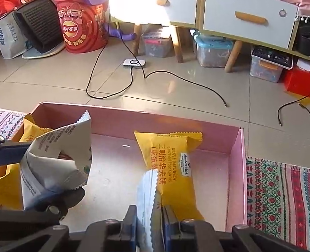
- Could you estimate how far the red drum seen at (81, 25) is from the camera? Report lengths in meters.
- Approximately 1.094 m.
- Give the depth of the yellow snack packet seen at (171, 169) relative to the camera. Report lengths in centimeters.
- 20.0 cm from the camera.
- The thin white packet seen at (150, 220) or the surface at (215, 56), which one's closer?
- Going with the thin white packet seen at (150, 220).
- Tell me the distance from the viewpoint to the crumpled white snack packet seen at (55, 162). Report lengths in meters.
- Close to 0.149 m.
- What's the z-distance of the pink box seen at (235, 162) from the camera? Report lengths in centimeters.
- 23.6 cm, roughly.
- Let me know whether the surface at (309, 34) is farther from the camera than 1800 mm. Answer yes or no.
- no
